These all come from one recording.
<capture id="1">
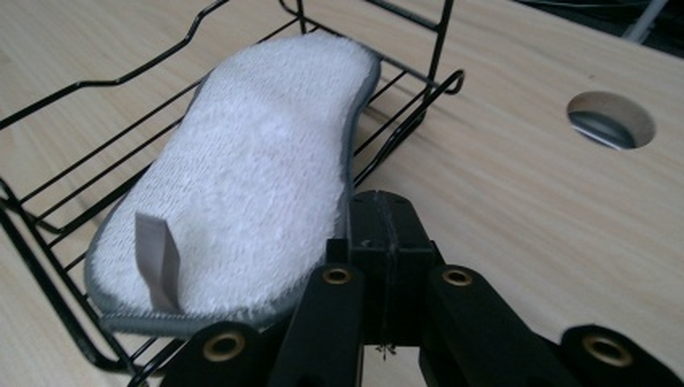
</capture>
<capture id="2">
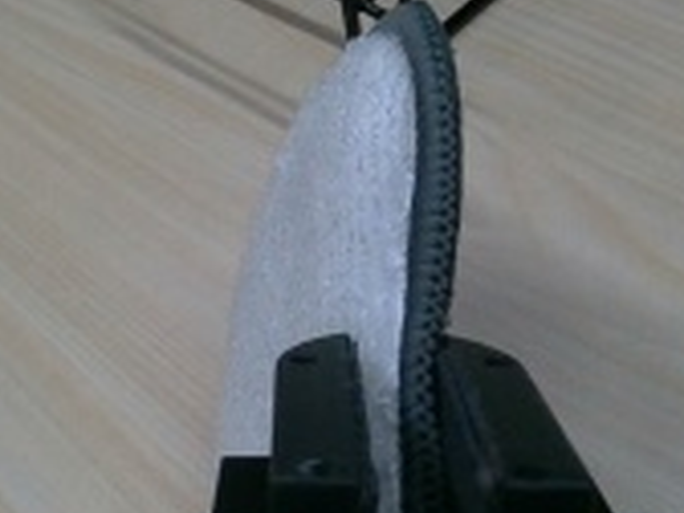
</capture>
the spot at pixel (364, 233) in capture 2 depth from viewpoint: 125 millimetres
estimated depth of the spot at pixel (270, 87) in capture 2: 270 millimetres
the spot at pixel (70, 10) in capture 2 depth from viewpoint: 311 millimetres
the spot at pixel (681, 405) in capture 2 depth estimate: 188 millimetres
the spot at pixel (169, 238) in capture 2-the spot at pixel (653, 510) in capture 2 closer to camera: the spot at pixel (653, 510) in capture 2
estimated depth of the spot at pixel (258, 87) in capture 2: 271 millimetres
